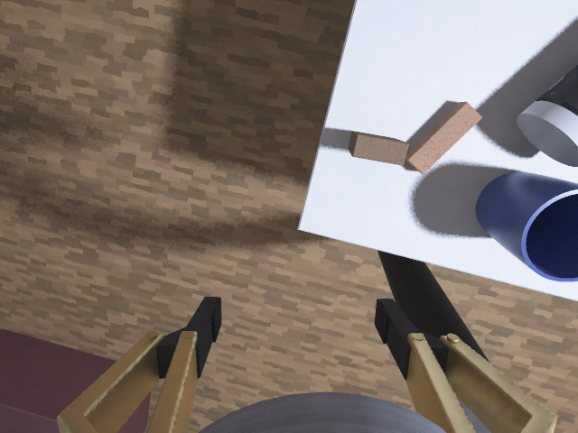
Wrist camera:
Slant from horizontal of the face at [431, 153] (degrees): 0
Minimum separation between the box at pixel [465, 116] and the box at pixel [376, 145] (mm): 15
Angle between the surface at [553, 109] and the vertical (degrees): 34
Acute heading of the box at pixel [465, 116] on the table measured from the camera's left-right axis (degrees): 49
